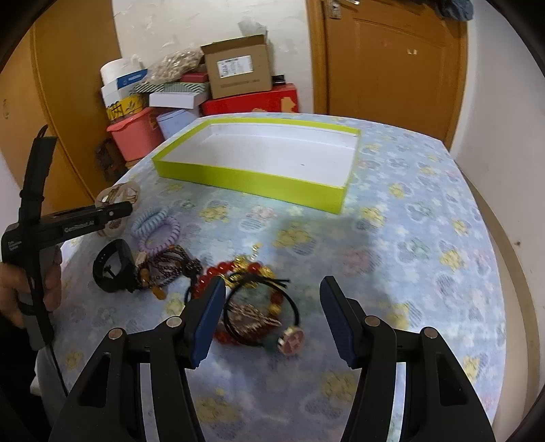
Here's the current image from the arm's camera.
**Question:** I need to know: is point 187,336 nearer the camera than point 366,209 is? Write 1 for yes and 0 for no.
**Answer:** 1

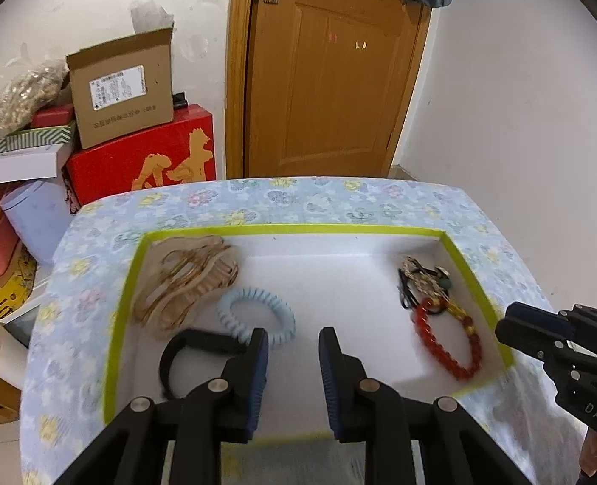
**Question:** I need to know: is point 388,224 nearer the camera than point 359,170 is? Write 1 for yes and 0 for no.
**Answer:** 1

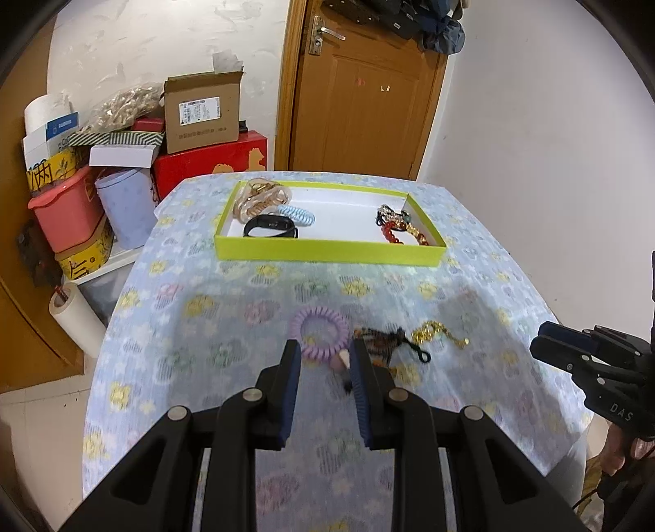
**Question:** I need to know: is point 133,200 nearer the camera than point 122,385 is? Write 1 for yes and 0 for no.
**Answer:** 0

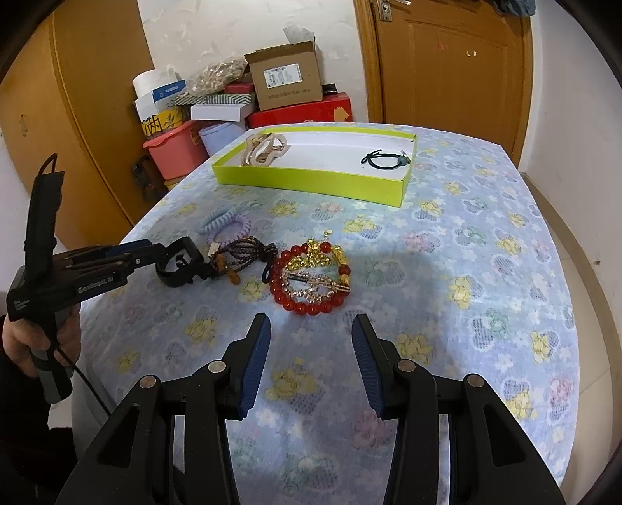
**Question:** I need to know: is point 469,298 nearer the camera than point 375,354 is? Write 1 for yes and 0 for no.
**Answer:** 0

